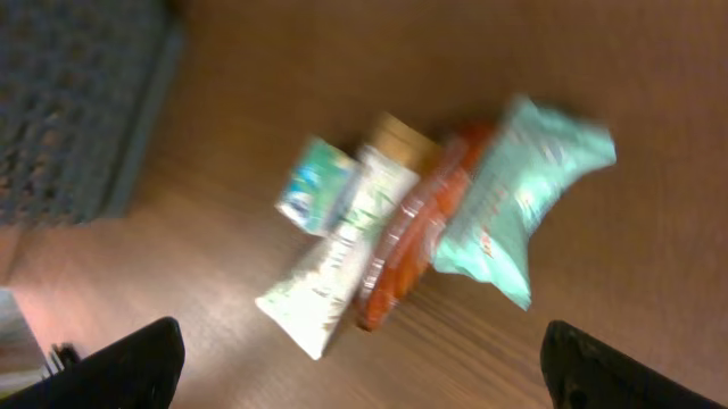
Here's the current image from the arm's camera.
### Approaching the tube to sweep it over to the teal packet @ (518, 205): come at it from the left or right, in camera terms?
Left.

### Which side of the teal packet @ (518, 205) needs a block so the tube can't slide sideways into it, right or left, from the camera's view?
Left.

### Would the teal packet @ (518, 205) have a smaller row number than the tube in an image array where row 0 is the top?
Yes.

